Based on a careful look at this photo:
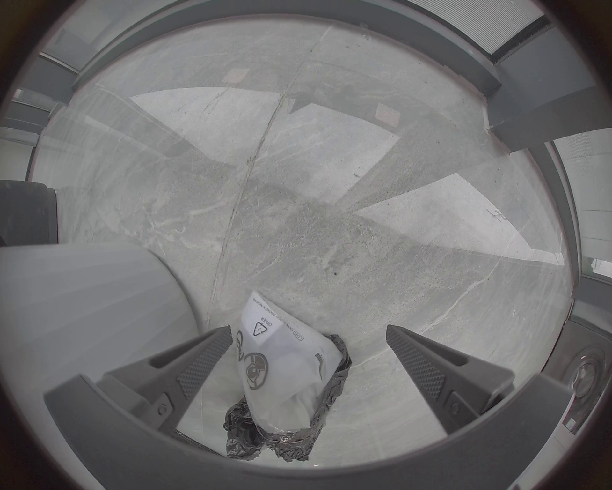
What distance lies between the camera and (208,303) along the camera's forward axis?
0.589 ft

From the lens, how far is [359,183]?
0.157 meters

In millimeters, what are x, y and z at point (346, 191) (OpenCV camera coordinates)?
(41, -55, 160)

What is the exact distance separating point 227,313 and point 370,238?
0.184m

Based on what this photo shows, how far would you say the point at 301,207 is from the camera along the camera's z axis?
0.542ft

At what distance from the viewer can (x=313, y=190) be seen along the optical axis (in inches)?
6.38

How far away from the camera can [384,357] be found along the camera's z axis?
17.0 centimetres

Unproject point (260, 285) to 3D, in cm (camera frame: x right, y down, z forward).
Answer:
(-4.9, 4.3, 17.7)

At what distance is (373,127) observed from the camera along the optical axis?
0.147 m

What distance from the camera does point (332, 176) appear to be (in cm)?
15.9

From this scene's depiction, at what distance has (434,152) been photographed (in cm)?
14.3

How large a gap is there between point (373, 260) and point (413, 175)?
101 mm

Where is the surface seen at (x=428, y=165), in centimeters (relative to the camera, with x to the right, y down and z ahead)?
(13.6, -8.9, 14.6)

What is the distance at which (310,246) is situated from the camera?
169 mm

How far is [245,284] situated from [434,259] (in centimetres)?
21.6

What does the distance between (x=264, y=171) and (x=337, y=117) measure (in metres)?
0.098

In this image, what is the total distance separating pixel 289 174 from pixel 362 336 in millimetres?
196

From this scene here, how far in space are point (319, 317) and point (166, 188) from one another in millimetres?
242
